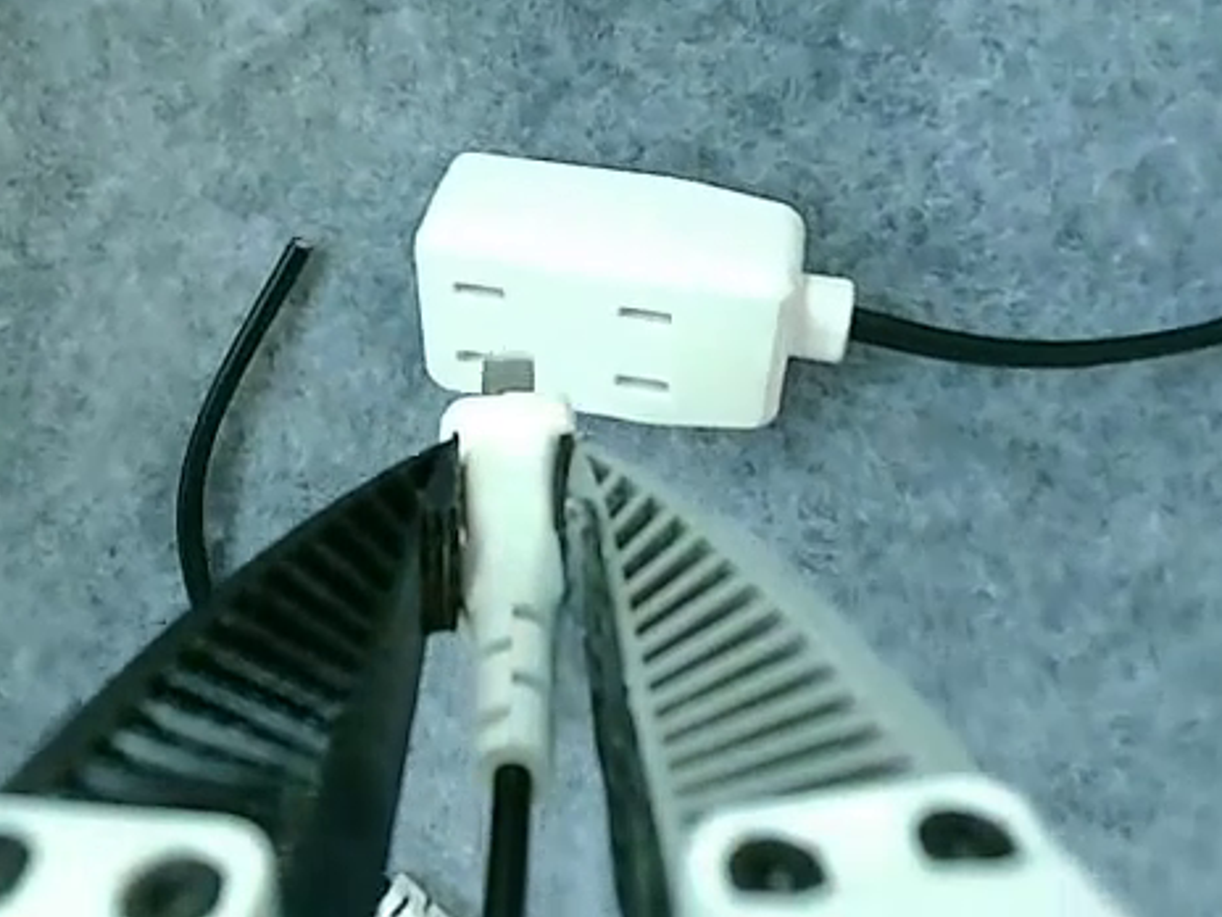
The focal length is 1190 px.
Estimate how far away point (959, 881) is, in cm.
7.0
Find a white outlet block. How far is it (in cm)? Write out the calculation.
Location: (609, 299)
Edge pixels: (413, 265), (848, 327)
Apparent size = √((848 − 413)² + (327 − 265)²) = 439 px
Real size ≈ 5.4 cm
Distance from the camera = focal length × real size ÷ apparent size = 1190 × 5.4 ÷ 439 = 14.6 cm
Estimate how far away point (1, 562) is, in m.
0.216
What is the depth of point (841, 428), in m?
0.174
